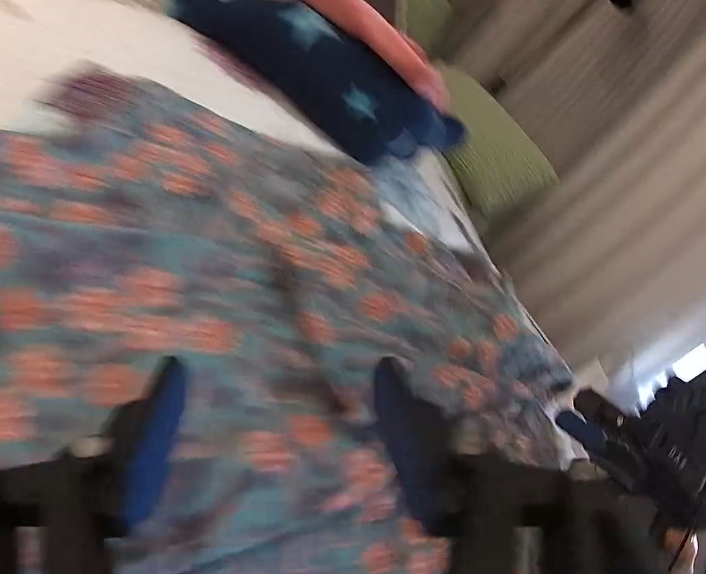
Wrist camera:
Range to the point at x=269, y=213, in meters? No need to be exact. 0.23 meters.
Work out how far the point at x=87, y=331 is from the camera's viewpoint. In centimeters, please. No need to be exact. 12 centimeters.
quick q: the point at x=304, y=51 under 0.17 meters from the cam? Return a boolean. False
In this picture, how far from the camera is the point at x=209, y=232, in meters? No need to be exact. 0.19 meters.
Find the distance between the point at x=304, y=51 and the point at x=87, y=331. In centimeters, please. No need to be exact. 30 centimeters.
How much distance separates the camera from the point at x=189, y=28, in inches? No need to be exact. 13 inches.
